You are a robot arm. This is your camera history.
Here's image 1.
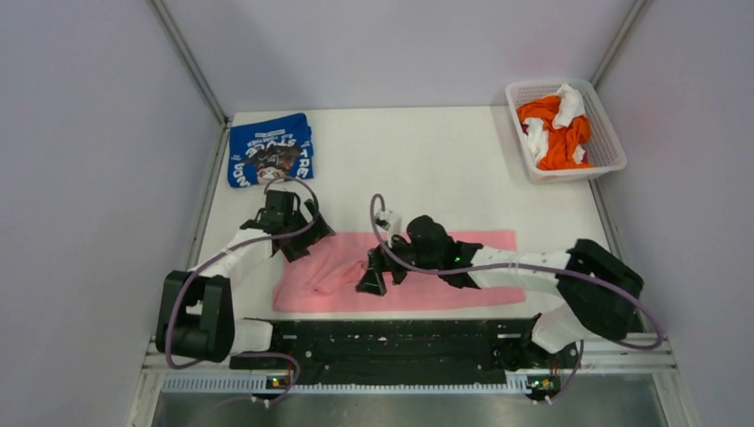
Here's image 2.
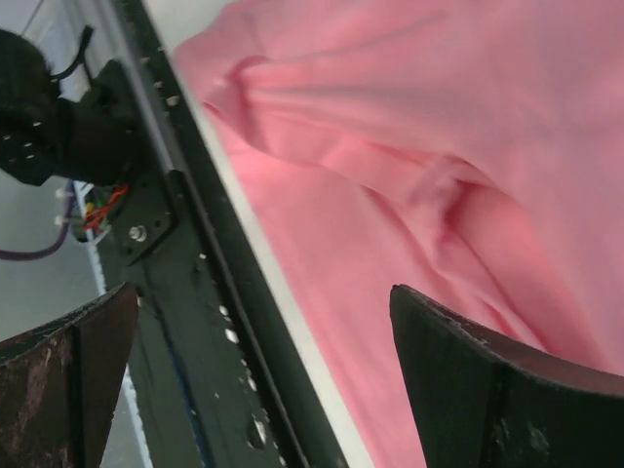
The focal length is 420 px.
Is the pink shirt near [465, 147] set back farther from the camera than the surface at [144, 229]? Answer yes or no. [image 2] No.
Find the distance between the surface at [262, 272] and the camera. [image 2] Roughly 11.0in.
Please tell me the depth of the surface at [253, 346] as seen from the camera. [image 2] Roughly 11.0in.
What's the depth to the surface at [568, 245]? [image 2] Roughly 7.4in.
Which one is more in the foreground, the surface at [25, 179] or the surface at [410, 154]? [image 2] The surface at [410, 154].
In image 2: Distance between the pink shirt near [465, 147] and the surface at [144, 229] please Roughly 9.7in.
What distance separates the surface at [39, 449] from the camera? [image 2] Roughly 3.2in.
